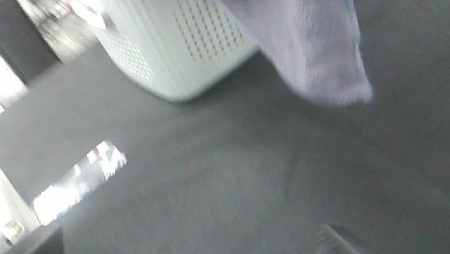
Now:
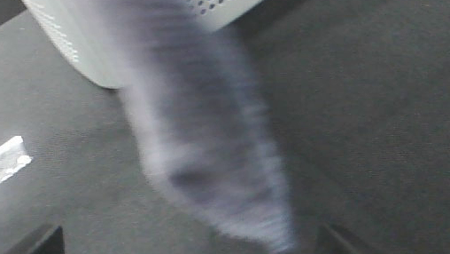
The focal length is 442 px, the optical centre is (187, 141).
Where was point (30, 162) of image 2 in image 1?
[127, 161]
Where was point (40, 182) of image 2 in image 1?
[137, 174]
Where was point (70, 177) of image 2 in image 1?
[161, 167]
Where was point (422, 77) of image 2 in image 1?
[425, 67]
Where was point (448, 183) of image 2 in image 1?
out of view
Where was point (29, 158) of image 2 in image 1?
[125, 158]
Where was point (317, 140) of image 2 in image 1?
[354, 119]
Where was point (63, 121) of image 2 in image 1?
[143, 128]
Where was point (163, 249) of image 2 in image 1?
[251, 206]
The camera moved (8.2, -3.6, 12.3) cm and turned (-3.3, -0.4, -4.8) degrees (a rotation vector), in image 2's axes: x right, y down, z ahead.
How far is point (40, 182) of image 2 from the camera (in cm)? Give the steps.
In image 1: (137, 174)
Lens distortion: small
Without the rotation = (137, 174) rotated by (3.3, 0.4, 4.8) degrees = (139, 144)
Shift in x = 139 − 40 = 99 px
Pixels from centre = 139 − 187 = -48 px
Depth = (focal length × move right − pixels from centre × move ahead) ÷ shift = (442 × 8.2 − (-48) × 12.3) ÷ 99 = (3624.4 − (-590.4)) ÷ 99 = 4214.8 ÷ 99 = 42.6 cm
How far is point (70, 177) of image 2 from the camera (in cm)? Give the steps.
In image 1: (161, 167)
Lens distortion: small
Without the rotation = (161, 167) rotated by (3.3, 0.4, 4.8) degrees = (163, 139)
Shift in x = 163 − 70 = 93 px
Pixels from centre = 163 − 187 = -24 px
Depth = (focal length × move right − pixels from centre × move ahead) ÷ shift = (442 × 8.2 − (-24) × 12.3) ÷ 93 = (3624.4 − (-295.2)) ÷ 93 = 3919.6 ÷ 93 = 42.1 cm
